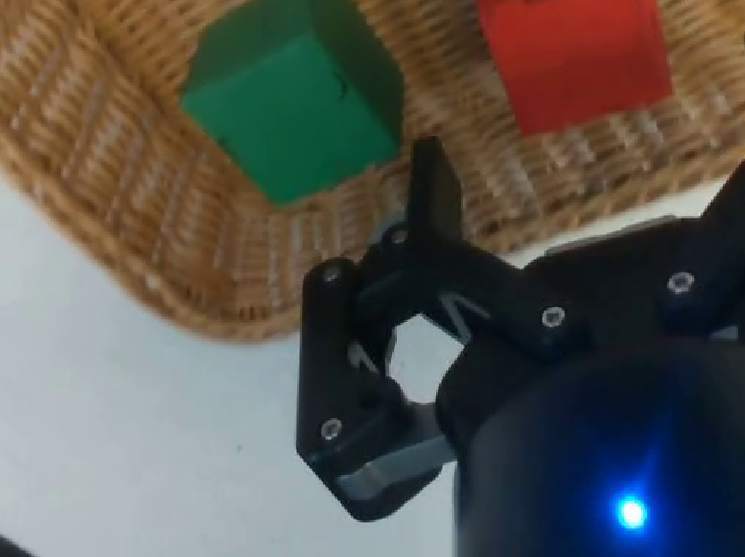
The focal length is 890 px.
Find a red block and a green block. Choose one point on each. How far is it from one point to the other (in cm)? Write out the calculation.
Red block: pixel (571, 12), depth: about 25.5 cm
Green block: pixel (294, 84), depth: about 26.5 cm
Offset in the image plane: about 8.3 cm
Depth offset = 26.5 - 25.5 = 1.0 cm
Distance = sqrt(offset in the image plane^2 + depth offset^2) = sqrt(8.3^2 + 1.0^2) = 8.4 cm
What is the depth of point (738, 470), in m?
0.103
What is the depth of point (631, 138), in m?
0.313
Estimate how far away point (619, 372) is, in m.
0.118
